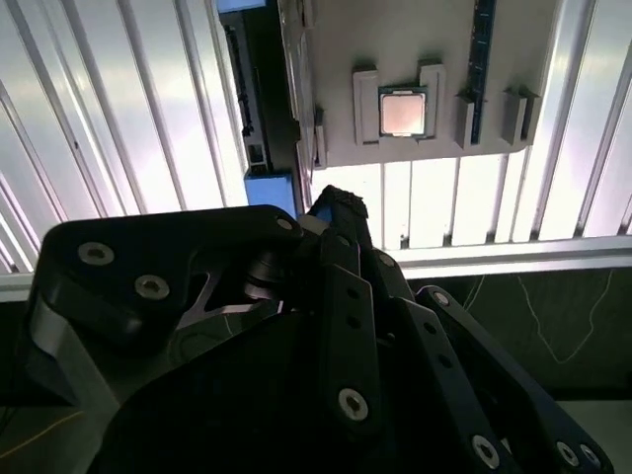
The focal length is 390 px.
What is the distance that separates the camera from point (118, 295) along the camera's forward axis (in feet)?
0.221

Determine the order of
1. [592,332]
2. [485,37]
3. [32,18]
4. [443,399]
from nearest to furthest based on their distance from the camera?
[443,399], [485,37], [32,18], [592,332]

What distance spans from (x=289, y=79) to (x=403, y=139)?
175 mm

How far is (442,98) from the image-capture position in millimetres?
283

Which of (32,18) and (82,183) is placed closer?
(32,18)

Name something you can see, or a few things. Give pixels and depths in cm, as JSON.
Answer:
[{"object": "disk", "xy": [255, 99], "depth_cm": 15.4}, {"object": "small square processor chip", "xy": [402, 111], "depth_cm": 28.9}]

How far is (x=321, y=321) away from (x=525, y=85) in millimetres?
286

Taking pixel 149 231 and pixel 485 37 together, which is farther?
pixel 485 37

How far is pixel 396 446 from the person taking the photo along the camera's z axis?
6.7 centimetres

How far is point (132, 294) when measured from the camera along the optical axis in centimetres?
6.9

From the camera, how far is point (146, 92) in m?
0.305

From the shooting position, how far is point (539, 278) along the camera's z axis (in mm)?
1382

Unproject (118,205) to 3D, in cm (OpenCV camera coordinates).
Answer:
(-18.1, -2.7, 36.2)

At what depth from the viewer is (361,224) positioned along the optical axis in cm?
14.5

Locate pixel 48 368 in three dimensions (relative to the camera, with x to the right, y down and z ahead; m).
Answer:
(-0.053, 0.027, 0.078)

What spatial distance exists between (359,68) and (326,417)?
266 millimetres

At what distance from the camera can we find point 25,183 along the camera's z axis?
35.2 centimetres

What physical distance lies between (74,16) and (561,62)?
1.164 feet
